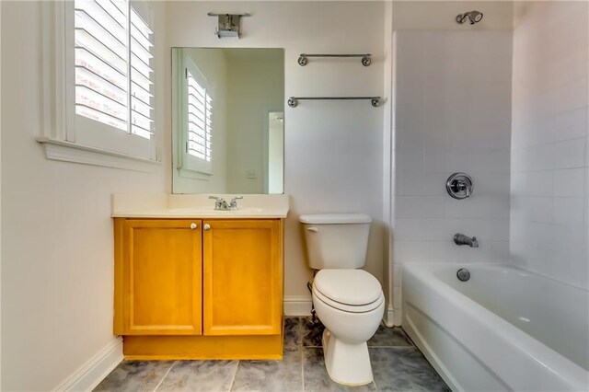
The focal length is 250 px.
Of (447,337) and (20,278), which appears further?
(447,337)

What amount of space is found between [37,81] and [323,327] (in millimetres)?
1869

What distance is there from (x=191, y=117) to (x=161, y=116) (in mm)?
199

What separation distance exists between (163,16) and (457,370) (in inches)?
107

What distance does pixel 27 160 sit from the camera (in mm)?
869

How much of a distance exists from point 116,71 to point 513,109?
7.73 ft

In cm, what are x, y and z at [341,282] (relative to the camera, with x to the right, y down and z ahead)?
(24, 44, 125)

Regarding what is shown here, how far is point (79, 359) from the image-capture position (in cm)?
110

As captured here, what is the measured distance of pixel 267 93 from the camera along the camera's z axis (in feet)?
5.91

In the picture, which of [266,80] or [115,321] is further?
[266,80]

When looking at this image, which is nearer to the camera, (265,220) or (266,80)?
(265,220)

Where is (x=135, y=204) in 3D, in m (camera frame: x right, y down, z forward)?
(-0.91, 0.05, 1.43)

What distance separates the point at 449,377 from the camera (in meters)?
1.16

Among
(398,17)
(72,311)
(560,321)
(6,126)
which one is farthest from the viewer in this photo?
(398,17)

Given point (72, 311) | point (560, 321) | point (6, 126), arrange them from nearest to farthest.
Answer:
point (6, 126), point (72, 311), point (560, 321)

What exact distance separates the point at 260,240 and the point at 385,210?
96 centimetres

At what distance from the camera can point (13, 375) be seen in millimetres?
832

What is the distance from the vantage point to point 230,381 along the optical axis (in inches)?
47.5

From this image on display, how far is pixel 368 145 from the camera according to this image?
182 cm

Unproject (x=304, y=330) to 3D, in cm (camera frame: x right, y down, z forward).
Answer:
(6, 88, 163)

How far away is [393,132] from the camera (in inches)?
66.0

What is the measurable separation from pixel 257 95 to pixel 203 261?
1.19 m

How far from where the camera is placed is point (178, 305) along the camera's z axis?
132 cm
